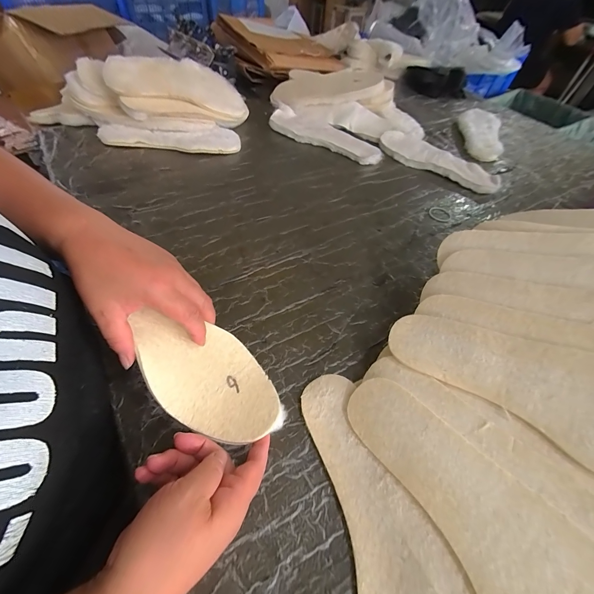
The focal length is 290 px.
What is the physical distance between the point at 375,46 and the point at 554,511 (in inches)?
48.31

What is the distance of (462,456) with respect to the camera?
0.248 meters

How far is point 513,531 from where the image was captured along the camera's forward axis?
21.7cm

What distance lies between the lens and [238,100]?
2.169 feet

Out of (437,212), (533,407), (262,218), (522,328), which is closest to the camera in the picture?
(533,407)

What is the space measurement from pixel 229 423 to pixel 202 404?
0.106ft

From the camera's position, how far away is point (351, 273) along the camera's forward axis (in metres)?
0.440

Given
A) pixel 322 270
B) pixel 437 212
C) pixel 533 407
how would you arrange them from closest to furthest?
pixel 533 407
pixel 322 270
pixel 437 212

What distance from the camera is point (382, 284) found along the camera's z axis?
43.4 cm

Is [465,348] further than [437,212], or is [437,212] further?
[437,212]

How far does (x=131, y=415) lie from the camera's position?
285 mm

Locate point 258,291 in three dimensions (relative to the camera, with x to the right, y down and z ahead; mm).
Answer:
(-54, -8, 405)

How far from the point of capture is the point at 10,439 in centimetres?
16.6

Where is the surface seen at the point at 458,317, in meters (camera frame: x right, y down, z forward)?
(0.175, 0.022, 0.314)

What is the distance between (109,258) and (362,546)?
0.320 meters

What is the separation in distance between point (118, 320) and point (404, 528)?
297mm

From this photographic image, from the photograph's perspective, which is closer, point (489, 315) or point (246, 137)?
point (489, 315)

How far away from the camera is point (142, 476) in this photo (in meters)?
0.217

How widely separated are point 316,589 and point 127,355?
24.5cm

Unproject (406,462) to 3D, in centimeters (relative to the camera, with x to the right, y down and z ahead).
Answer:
(9.7, 14.6, 25.6)

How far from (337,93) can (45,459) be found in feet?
2.842

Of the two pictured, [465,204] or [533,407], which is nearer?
[533,407]
